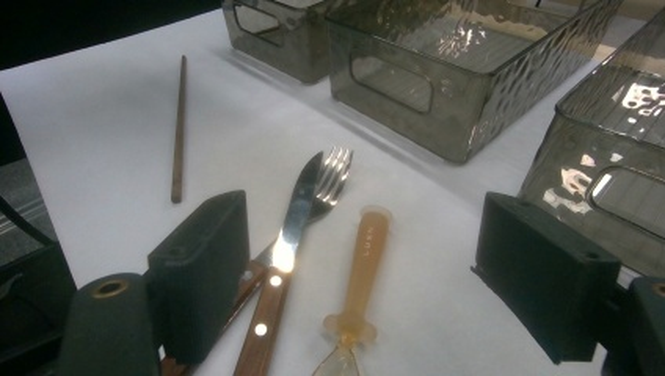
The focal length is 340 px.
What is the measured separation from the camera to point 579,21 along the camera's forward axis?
10.62 inches

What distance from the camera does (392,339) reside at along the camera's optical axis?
6.96 inches

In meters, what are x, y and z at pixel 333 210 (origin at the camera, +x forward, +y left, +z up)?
(0.238, -0.001, -0.015)

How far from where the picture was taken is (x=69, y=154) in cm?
29.6

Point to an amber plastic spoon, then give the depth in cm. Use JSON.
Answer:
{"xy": [361, 274], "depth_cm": 19.1}

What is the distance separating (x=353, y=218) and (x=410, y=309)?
70mm

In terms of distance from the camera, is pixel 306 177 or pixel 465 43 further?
pixel 465 43

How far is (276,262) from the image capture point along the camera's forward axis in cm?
20.3

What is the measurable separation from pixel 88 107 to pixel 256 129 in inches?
7.41

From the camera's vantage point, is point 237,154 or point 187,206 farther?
point 237,154

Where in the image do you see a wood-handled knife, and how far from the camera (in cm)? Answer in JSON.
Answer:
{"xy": [284, 259], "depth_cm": 20.4}

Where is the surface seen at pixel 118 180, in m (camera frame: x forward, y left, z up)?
(0.269, 0.169, 0.007)

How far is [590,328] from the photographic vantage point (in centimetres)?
7.0

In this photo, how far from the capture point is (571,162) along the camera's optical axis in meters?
0.18

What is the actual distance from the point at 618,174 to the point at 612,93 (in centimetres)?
16.0

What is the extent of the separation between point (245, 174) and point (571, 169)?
215mm

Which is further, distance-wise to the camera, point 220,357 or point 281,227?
point 281,227

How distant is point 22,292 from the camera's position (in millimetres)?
292

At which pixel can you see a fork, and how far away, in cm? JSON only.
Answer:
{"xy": [333, 173], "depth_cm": 25.8}

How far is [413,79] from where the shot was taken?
0.816 ft
